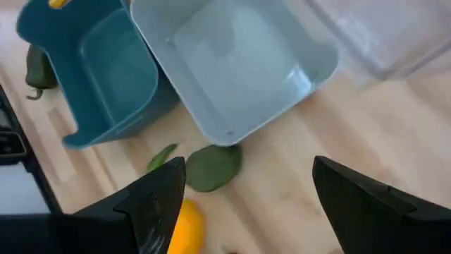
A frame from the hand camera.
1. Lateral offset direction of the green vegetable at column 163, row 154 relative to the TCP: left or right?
Looks like left.
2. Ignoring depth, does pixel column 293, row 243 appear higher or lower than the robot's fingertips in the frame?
Pixel column 293, row 243 is lower in the frame.
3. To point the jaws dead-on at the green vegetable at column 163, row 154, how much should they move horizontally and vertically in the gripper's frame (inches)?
Move 3.8 in left and 3.3 in down.
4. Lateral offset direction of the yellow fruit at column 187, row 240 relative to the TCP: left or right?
Looks like left.
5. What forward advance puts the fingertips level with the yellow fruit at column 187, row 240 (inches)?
Roughly 3.7 in.
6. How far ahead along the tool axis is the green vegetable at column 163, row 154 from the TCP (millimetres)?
Roughly 174 mm ahead of the tips.
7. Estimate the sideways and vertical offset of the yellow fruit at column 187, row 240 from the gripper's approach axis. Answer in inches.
Go 2.2 in left and 5.8 in down.
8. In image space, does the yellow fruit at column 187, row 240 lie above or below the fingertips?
The yellow fruit at column 187, row 240 appears below the fingertips in the image.
